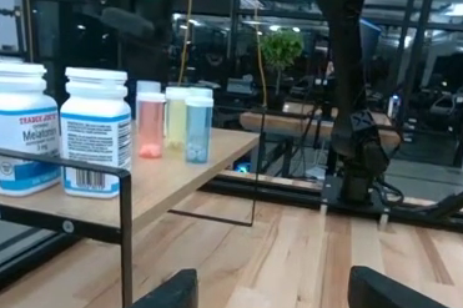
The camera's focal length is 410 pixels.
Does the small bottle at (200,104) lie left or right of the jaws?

Left, I think.

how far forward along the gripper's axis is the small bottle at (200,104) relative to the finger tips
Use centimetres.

Estimated 34.1 centimeters.

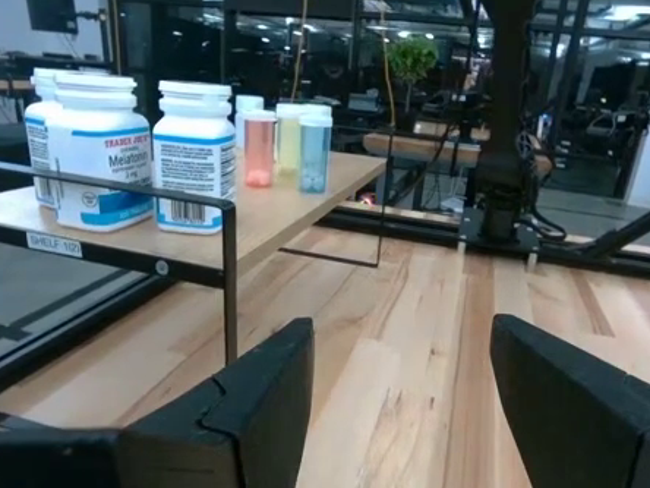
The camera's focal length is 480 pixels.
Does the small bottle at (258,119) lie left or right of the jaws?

Left, I think.

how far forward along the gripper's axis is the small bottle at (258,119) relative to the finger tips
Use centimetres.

Estimated 30.0 centimeters.

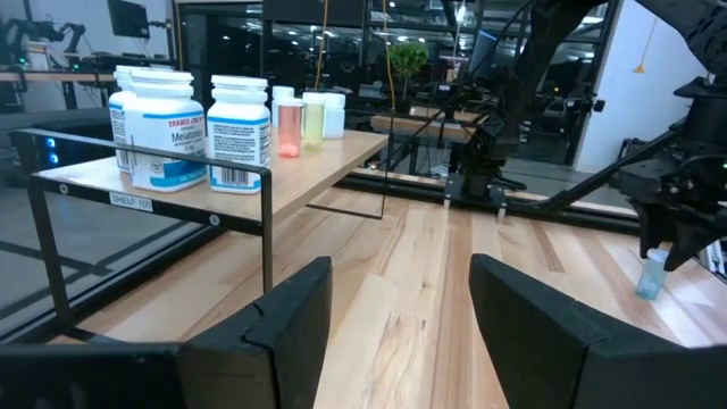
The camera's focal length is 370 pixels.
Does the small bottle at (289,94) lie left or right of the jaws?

Left, I think.

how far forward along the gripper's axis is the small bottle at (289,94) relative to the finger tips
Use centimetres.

Estimated 32.7 centimeters.

